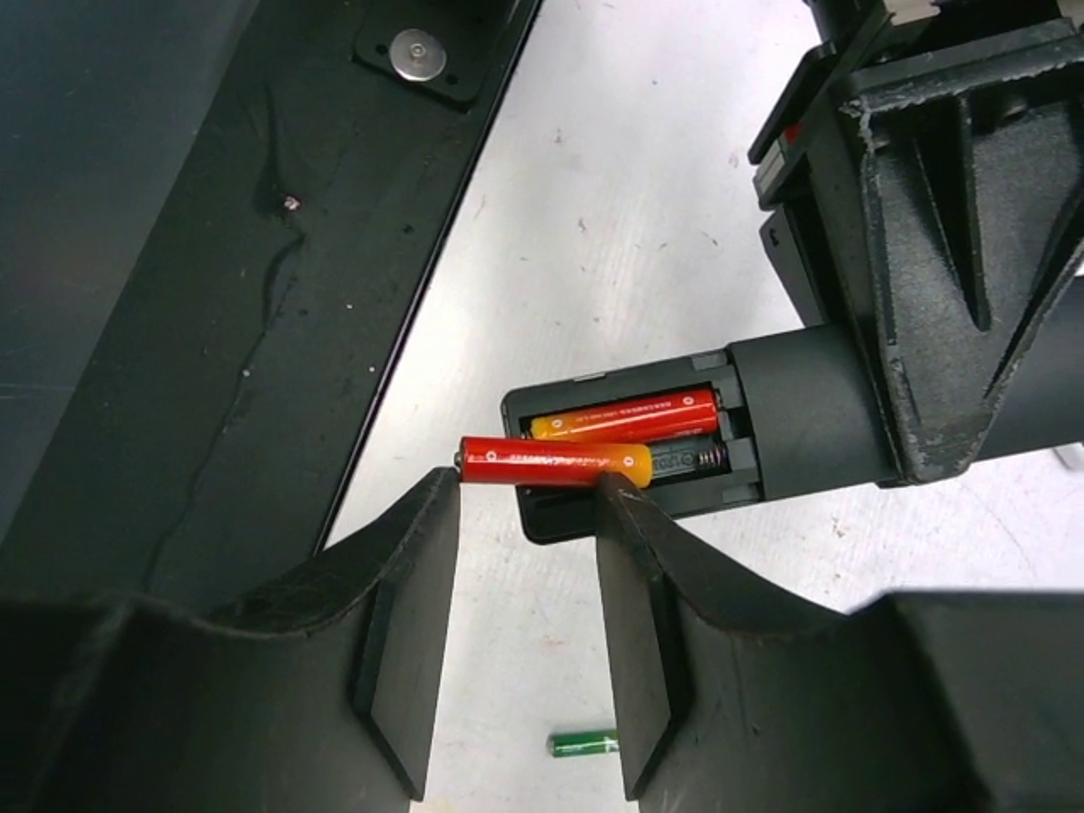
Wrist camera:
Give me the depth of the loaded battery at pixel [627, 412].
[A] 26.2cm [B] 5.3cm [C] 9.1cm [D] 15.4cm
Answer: D
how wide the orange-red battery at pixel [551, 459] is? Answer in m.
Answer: 0.010m
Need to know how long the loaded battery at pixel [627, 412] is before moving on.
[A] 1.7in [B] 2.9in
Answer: A
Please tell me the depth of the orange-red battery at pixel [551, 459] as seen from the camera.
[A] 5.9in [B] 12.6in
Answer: A
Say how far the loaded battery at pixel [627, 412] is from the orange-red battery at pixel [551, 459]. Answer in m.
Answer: 0.021m
